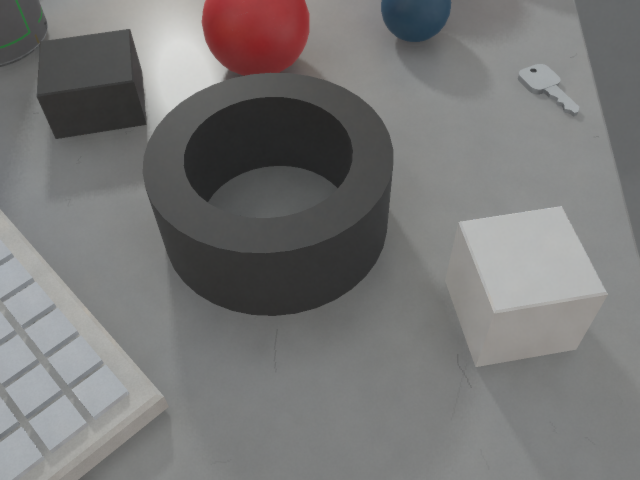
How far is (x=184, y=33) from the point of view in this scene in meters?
0.44

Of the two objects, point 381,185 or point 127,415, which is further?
point 381,185

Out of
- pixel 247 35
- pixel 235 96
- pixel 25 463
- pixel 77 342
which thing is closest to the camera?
pixel 25 463

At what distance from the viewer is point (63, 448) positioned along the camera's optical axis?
259 millimetres

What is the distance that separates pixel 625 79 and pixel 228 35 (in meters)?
1.45

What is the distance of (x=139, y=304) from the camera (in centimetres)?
31.4

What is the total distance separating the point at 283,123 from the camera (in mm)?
342

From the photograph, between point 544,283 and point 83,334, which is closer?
point 544,283

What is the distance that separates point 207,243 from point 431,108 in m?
0.18

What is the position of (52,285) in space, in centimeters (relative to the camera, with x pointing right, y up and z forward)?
(-12.0, -2.0, 30.5)

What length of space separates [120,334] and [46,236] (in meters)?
0.07

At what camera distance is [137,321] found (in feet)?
1.01

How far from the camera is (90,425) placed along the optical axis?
264 millimetres

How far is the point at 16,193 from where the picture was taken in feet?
1.18

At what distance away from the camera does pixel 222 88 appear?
1.093 ft

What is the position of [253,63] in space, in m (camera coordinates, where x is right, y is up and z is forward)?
(-0.037, 0.099, 0.382)

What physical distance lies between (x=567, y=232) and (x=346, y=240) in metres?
0.09
